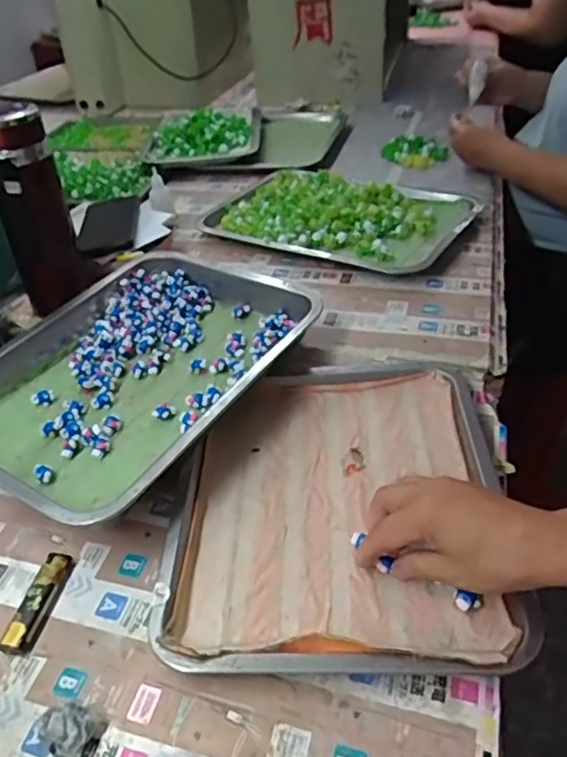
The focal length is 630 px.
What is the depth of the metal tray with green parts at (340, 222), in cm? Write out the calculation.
Edge pixels: (213, 208), (444, 251)
Physical span ≈ 31.7 cm
Apparent span = sqrt((444 - 213)^2 + (251 - 208)^2) = 235 px
Depth = focal length * physical span / apparent span = 630 * 31.7 / 235 = 85.0 cm
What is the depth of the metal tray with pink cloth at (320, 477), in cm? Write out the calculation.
Edge pixels: (148, 620), (544, 620)
Physical span ≈ 32.8 cm
Apparent span = 544 - 148 = 396 px
Depth = focal length * physical span / apparent span = 630 * 32.8 / 396 = 52.2 cm
